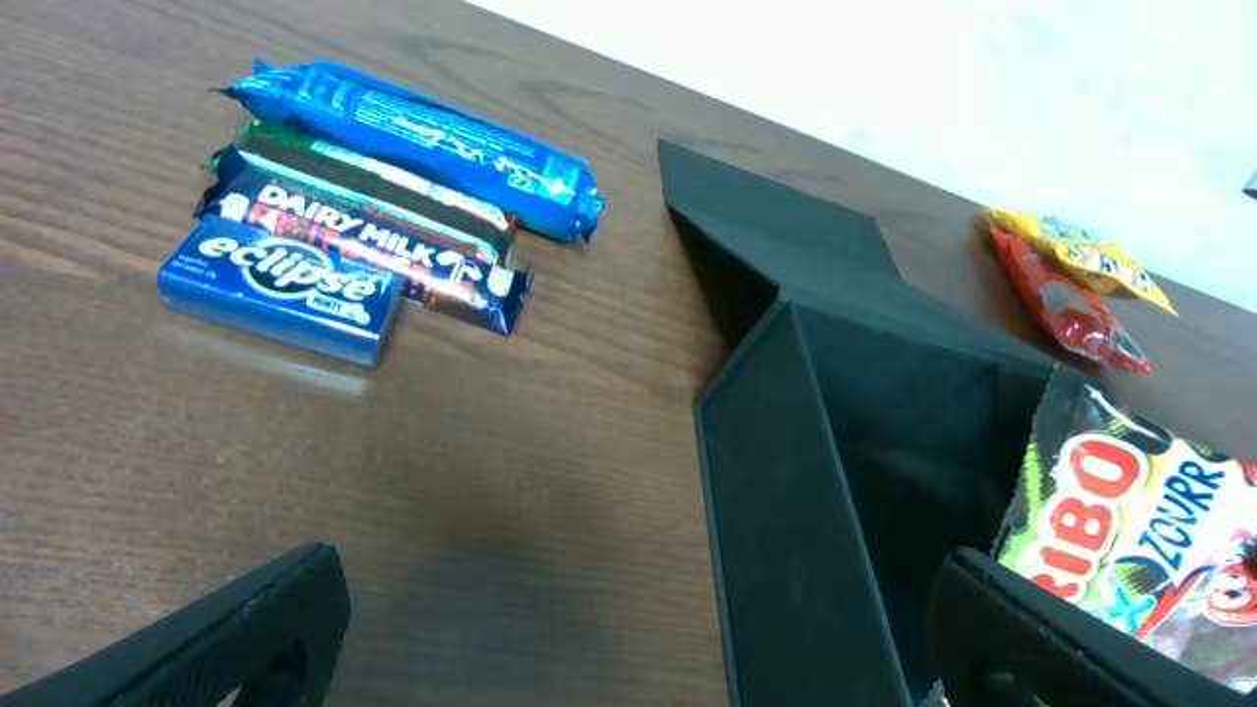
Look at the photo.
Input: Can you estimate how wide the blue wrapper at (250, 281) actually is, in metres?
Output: 0.039 m
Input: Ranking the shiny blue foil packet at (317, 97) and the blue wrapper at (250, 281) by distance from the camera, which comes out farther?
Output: the shiny blue foil packet
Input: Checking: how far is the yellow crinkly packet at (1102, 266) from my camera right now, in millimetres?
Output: 549 mm
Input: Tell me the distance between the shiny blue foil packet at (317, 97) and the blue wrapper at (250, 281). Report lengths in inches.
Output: 4.3 in
